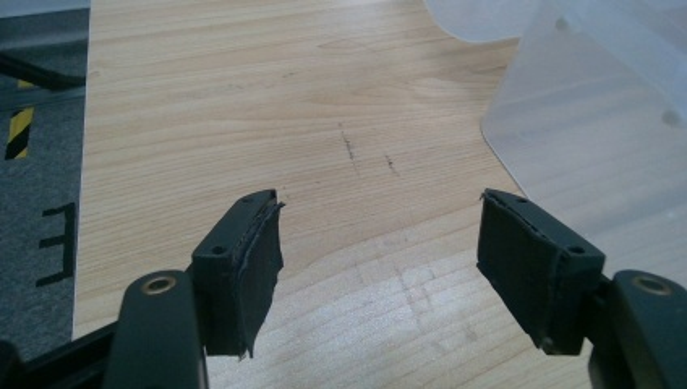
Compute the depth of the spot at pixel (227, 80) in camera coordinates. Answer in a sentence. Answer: The depth of the spot at pixel (227, 80) is 10in.
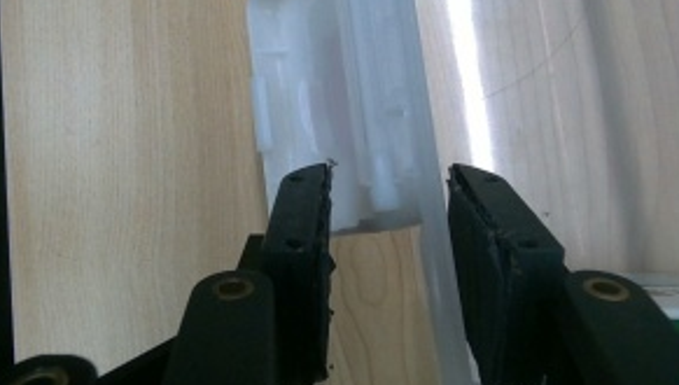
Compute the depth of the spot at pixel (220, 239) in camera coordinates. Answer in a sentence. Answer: The depth of the spot at pixel (220, 239) is 7in.
